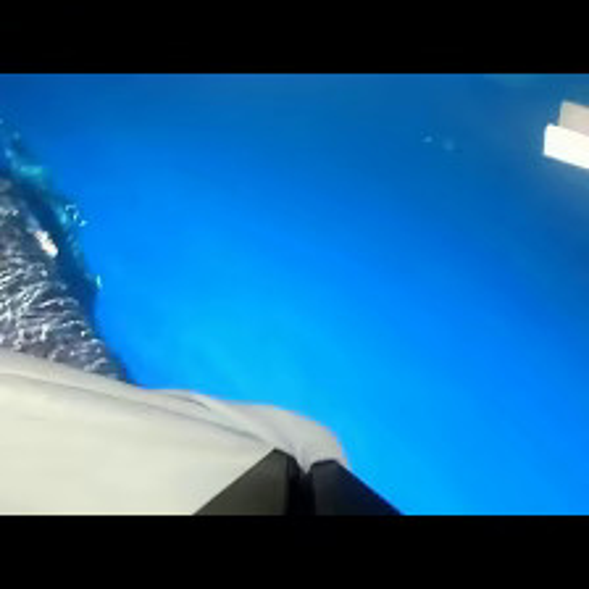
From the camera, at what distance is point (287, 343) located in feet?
1.049

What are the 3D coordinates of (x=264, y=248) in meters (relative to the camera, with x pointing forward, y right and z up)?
(0.332, 0.005, 0.044)

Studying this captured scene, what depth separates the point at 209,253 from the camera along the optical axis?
13.52 inches

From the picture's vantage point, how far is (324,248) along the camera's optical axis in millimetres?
320

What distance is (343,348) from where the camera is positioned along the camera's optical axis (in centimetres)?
30.9

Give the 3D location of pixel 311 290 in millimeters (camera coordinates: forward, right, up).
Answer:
(319, 29, 20)

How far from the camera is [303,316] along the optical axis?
1.045 feet

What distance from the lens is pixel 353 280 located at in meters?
0.312

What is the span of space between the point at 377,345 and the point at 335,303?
0.031 m

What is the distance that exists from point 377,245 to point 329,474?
0.194 meters

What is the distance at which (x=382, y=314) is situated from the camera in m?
0.305

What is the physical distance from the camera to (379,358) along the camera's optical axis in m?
0.302

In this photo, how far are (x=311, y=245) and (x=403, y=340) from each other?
71 millimetres

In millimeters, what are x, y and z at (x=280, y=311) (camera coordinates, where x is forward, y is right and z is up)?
(324, 13, 9)

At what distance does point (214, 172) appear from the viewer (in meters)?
0.349
